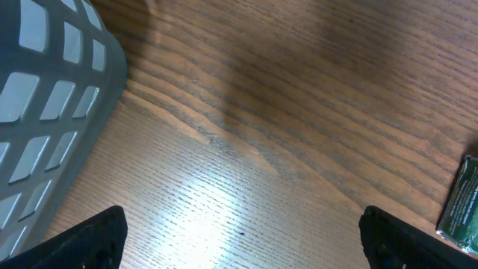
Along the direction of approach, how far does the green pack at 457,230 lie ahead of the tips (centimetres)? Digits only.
5.4
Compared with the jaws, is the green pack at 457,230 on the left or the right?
right
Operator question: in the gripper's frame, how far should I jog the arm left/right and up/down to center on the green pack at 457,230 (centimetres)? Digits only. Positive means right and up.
15.5, -6.4
